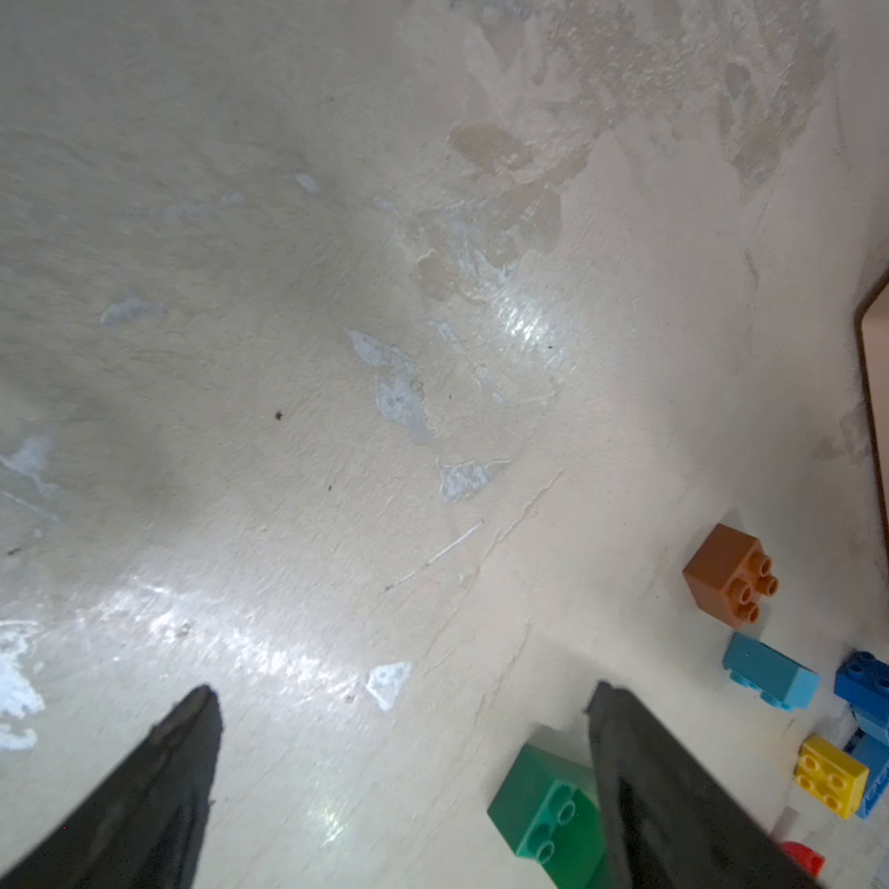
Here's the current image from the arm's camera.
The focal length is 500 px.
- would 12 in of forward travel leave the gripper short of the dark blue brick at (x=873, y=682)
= no
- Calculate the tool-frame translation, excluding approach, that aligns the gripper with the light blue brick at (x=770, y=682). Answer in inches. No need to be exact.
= right by 7; down by 5
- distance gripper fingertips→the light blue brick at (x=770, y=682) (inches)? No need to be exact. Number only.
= 10
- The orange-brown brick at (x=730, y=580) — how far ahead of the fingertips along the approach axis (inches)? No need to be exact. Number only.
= 4
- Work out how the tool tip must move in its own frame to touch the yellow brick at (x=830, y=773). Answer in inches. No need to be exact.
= right by 11; down by 10; forward by 6
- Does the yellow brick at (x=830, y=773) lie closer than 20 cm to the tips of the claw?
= no
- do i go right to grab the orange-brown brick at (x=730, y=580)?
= yes
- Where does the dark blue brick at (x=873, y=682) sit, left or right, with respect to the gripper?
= right
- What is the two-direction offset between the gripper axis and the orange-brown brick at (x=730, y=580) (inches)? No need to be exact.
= right by 6; down by 3
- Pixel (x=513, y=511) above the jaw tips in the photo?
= yes
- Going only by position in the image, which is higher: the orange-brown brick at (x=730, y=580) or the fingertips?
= the orange-brown brick at (x=730, y=580)
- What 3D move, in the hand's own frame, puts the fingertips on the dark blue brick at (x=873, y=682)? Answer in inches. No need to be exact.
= right by 12; down by 8; forward by 7
